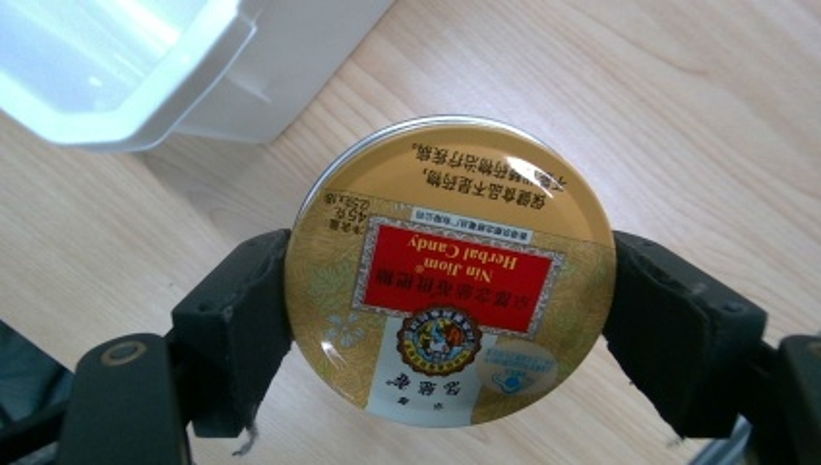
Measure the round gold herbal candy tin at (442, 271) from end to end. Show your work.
Actual size ≈ 5.9 cm
Edge pixels: (287, 271), (614, 271)
Size in pixels = 614 - 287 = 327 px
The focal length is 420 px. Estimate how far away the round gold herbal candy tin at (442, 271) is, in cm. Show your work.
Distance = focal length · actual size / size in pixels = 420 · 5.9 / 327 = 7.6 cm
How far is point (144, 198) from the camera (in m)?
0.226
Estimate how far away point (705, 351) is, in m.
0.062
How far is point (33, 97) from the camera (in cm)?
9.8
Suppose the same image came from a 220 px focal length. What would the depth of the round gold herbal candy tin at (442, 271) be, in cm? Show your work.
Distance = focal length · actual size / size in pixels = 220 · 5.9 / 327 = 4.0 cm
